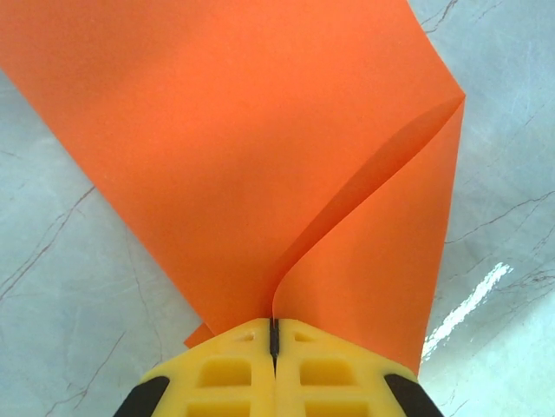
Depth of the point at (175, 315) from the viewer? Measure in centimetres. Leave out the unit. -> 8.7
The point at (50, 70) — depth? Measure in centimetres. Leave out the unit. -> 7.4
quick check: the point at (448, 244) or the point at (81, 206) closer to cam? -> point at (81, 206)
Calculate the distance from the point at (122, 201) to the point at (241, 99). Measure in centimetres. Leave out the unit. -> 3.9
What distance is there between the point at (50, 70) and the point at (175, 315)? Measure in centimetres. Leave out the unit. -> 6.4
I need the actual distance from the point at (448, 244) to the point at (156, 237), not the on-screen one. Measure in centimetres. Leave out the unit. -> 9.0
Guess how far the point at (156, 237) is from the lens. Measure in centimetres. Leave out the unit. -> 8.3
